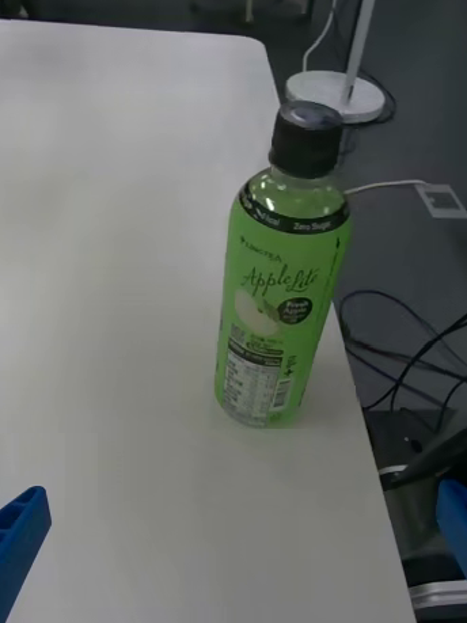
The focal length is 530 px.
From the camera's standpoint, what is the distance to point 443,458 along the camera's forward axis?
66.3cm

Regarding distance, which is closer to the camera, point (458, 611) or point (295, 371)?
point (295, 371)

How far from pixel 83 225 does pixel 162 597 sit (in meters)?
0.34

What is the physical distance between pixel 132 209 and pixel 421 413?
2.452 ft

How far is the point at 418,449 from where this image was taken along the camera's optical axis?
967 millimetres

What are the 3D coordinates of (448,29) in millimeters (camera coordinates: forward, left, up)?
(3346, -1323, 1732)

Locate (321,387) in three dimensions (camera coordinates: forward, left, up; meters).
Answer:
(0.391, -0.065, -0.057)

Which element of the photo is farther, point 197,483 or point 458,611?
point 458,611

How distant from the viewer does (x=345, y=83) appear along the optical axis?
236.5cm

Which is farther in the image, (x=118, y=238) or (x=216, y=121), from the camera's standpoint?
(x=216, y=121)

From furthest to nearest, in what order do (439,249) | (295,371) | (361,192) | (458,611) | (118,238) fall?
(361,192), (439,249), (458,611), (118,238), (295,371)

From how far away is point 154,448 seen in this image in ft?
1.13

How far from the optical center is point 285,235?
25.1 cm

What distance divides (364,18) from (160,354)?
2.16 m

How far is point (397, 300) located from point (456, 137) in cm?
117.3

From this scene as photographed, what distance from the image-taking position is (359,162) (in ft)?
7.02

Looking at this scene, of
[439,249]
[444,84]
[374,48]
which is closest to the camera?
[439,249]

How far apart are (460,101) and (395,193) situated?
3.249ft

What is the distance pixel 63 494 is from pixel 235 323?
0.488 ft

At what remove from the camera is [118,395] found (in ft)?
1.23

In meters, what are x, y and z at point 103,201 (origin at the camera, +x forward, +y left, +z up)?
(0.539, 0.128, 0.108)

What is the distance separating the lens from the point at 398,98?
260.2 cm

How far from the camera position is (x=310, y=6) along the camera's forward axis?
338.9cm
